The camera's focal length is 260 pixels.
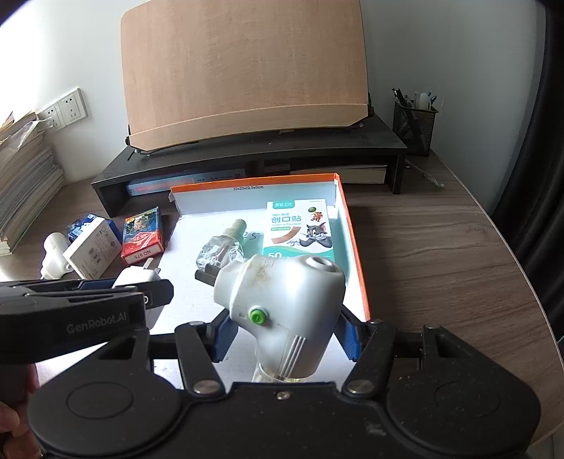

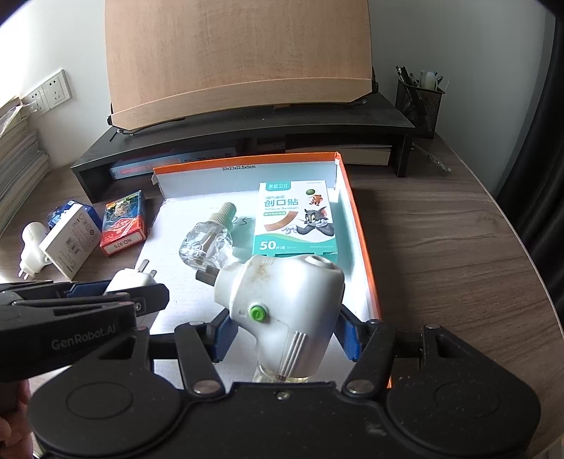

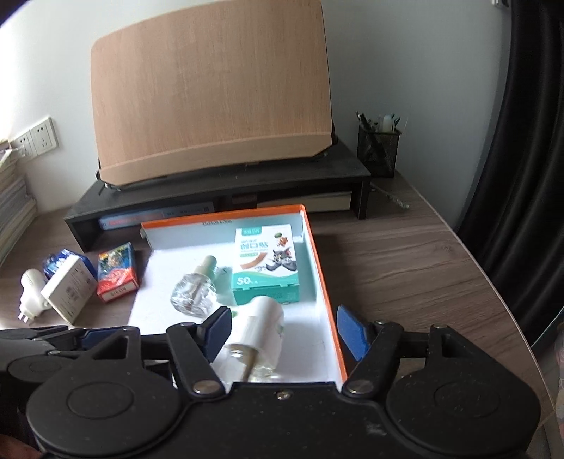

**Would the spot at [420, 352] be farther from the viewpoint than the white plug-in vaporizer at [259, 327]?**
No.

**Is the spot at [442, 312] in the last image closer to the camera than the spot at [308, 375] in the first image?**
No.

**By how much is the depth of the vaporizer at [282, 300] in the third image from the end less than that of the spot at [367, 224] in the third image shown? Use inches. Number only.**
10.8

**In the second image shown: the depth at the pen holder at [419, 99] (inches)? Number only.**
13.9

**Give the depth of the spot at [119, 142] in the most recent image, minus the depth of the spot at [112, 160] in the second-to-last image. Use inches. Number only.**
1.9

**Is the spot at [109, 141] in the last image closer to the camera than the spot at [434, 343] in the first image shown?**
No.

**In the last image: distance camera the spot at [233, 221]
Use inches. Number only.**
13.4

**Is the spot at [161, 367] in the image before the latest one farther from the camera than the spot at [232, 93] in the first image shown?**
No.

